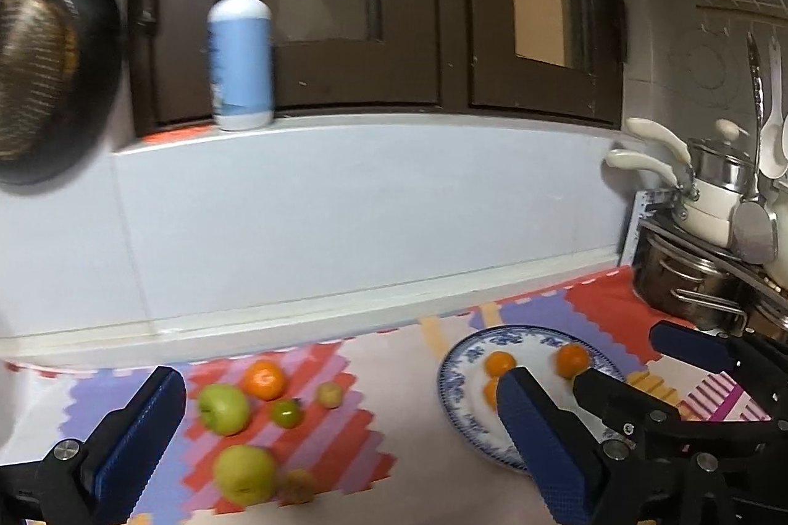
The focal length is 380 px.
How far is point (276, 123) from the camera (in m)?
0.368
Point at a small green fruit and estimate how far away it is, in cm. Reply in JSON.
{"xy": [285, 412], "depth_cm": 31.9}
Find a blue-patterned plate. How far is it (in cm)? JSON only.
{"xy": [463, 378], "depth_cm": 36.5}
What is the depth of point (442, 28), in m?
0.392
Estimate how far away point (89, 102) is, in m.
0.254
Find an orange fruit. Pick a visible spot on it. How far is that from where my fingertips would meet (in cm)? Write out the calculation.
Where the fingertips would meet: at (340, 361), depth ≈ 13.1 cm
Orange fruit: at (264, 378), depth ≈ 35.0 cm
Forward = object depth − fingertip depth = 35.0 − 13.1 = 21.9 cm
Right of the fingertips ≈ -7.3 cm
Down from the fingertips ≈ 7.8 cm
Distance = √(forward² + right² + down²) = √(21.9² + (-7.3)² + 7.8²) = 24.4 cm
